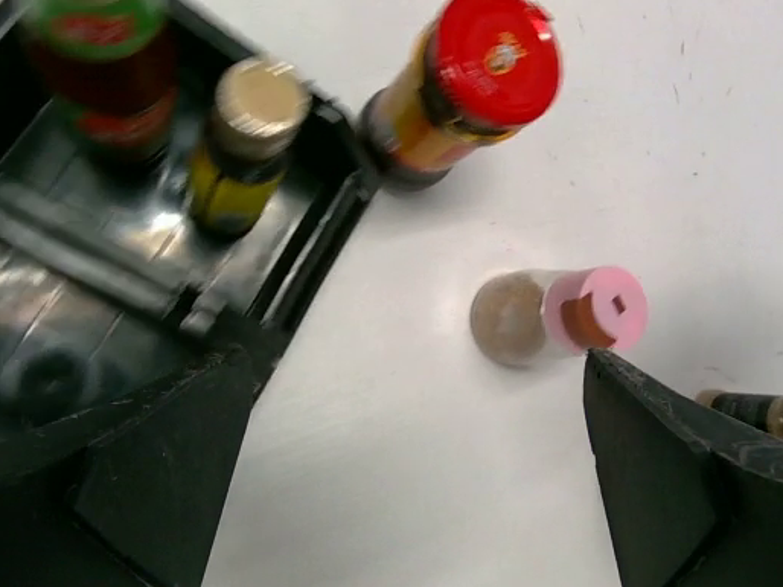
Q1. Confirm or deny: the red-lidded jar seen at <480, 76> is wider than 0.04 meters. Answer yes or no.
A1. yes

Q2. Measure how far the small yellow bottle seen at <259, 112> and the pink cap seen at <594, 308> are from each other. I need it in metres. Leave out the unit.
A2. 0.192

